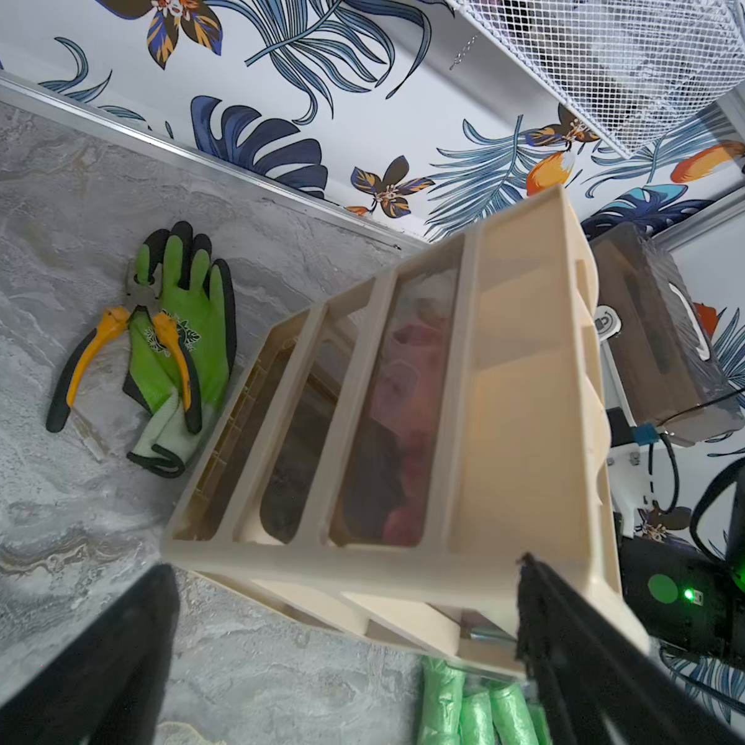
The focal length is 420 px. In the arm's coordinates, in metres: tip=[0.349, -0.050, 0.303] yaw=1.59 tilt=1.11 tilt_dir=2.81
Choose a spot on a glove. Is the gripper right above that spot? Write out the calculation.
Glove: pixel (197, 280)
Going straight down, the gripper lands at: (123, 605)
Offset right in the image ≈ -0.003 m
Offset up in the image ≈ 0.264 m
Image right, in the arm's axes = (cos(yaw), sin(yaw)) = (cos(1.59), sin(1.59)) = (-0.019, 1.000)
Image up, in the arm's axes = (-sin(yaw), cos(yaw)) = (-1.000, -0.019)
Move = offset right × image right + offset up × image up = -0.003 × (-0.019, 1.000) + 0.264 × (-1.000, -0.019) = (-0.264, -0.008) m
Target = tip + move = (0.349, -0.050) + (-0.264, -0.008) = (0.085, -0.058) m
Distance to move = √((-0.264)² + (-0.008)²) = 0.264 m
Lined up (within 0.02 m)? 0.264 ≥ 0.02, so no
